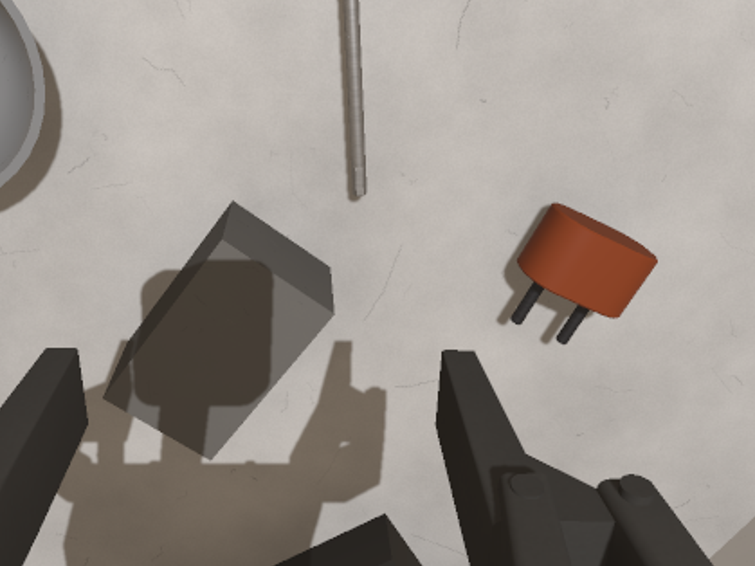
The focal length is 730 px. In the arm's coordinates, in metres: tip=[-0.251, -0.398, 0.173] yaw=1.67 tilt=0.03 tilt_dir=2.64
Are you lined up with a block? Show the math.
Block: at (222, 332)
Where the gripper would land: (278, 194)
Offset right in the picture ~ -0.017 m
Offset up in the picture ~ -0.034 m
Picture right, in the arm's axes = (cos(yaw), sin(yaw)) = (cos(1.67), sin(1.67)) = (-0.099, 0.995)
Picture up, in the arm's axes = (-sin(yaw), cos(yaw)) = (-0.995, -0.099)
Move = offset right * picture right + offset up * picture up = -0.017 * (-0.099, 0.995) + (-0.034) * (-0.995, -0.099) = (0.036, -0.014) m
Goal = tip + move = (-0.251, -0.398) + (0.036, -0.014) = (-0.215, -0.412) m
Length of the move = sqrt(0.036**2 + (-0.014)**2) = 0.039 m
Lined up (within 0.02 m)? 0.039 >= 0.02, so no
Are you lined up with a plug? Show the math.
Plug: at (582, 267)
Where the gripper would land: (278, 194)
Offset right in the picture ~ 0.099 m
Offset up in the picture ~ -0.017 m
Picture right, in the arm's axes = (cos(yaw), sin(yaw)) = (cos(1.67), sin(1.67)) = (-0.099, 0.995)
Picture up, in the arm's axes = (-sin(yaw), cos(yaw)) = (-0.995, -0.099)
Move = offset right * picture right + offset up * picture up = 0.099 * (-0.099, 0.995) + (-0.017) * (-0.995, -0.099) = (0.007, 0.100) m
Goal = tip + move = (-0.251, -0.398) + (0.007, 0.100) = (-0.244, -0.298) m
Length of the move = sqrt(0.007**2 + 0.100**2) = 0.100 m
Lined up (within 0.02 m)? 0.100 >= 0.02, so no
